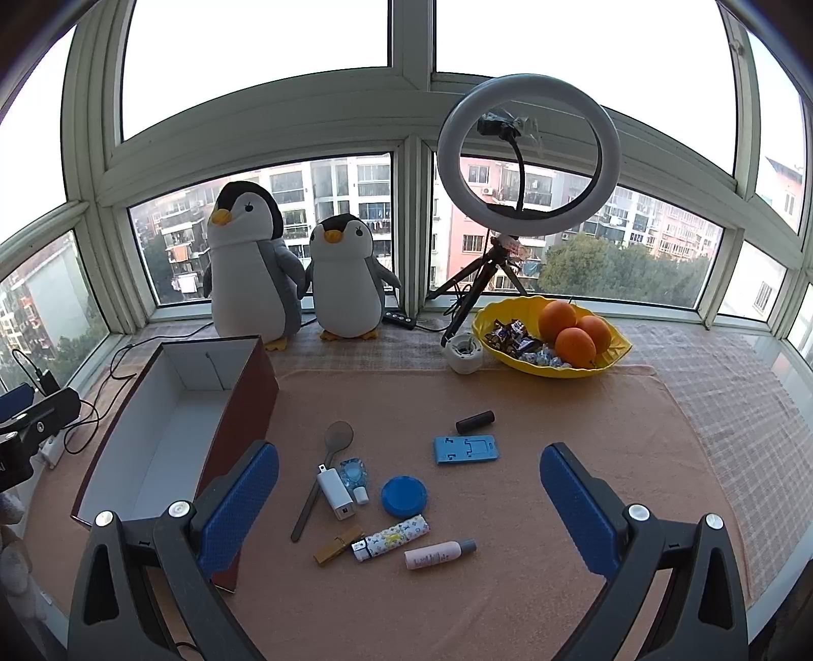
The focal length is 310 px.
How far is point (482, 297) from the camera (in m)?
0.64
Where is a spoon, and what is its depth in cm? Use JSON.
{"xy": [339, 437], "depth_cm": 38.1}
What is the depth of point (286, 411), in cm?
42.1
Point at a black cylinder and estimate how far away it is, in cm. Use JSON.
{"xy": [474, 422], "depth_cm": 39.5}
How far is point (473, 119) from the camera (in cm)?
28.1
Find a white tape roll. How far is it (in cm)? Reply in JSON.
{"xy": [463, 353], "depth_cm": 47.9}
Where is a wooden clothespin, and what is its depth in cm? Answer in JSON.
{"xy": [338, 545], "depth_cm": 26.8}
